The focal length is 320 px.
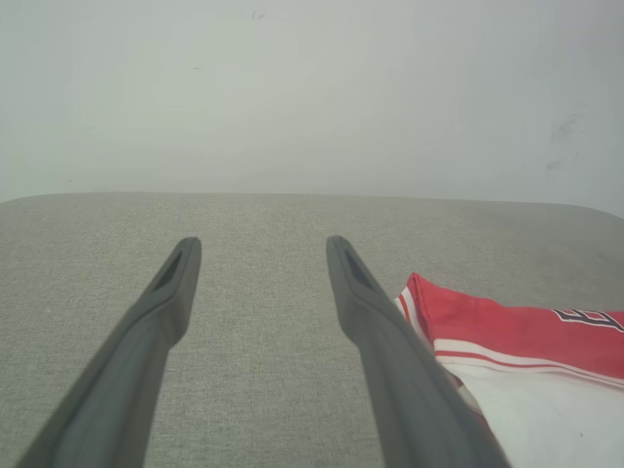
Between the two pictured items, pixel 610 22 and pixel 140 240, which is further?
pixel 610 22

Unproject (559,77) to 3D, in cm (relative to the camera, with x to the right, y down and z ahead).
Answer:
(53.1, -33.7, 70.3)

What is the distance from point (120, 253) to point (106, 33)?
0.43m

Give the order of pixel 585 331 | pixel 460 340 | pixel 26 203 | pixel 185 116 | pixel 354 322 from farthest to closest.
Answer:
pixel 185 116 → pixel 26 203 → pixel 585 331 → pixel 460 340 → pixel 354 322

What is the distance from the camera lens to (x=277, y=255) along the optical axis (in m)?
0.34

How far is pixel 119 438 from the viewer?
0.168ft

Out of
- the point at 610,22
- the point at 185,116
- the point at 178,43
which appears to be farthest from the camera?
the point at 610,22

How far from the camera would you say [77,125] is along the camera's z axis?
1.808ft

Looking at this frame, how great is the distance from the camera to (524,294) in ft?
1.12

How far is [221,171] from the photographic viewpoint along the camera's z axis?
655mm

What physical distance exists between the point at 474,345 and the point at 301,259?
169 millimetres

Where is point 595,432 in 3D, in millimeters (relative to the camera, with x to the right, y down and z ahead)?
(178, 125, 210)

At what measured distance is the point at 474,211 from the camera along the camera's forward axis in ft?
1.70

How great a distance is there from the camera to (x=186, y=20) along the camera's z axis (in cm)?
50.3

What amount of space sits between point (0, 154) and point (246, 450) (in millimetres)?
741

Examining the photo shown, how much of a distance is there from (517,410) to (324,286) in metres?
0.16

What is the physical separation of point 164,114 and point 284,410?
0.57 meters

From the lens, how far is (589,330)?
0.970 feet

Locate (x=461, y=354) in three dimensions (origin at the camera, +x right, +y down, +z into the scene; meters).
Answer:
(0.110, 0.089, 0.248)

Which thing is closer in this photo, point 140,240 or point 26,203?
point 140,240

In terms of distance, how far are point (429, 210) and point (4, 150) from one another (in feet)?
2.61

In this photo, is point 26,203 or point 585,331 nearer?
point 585,331

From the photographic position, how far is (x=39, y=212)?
366 millimetres
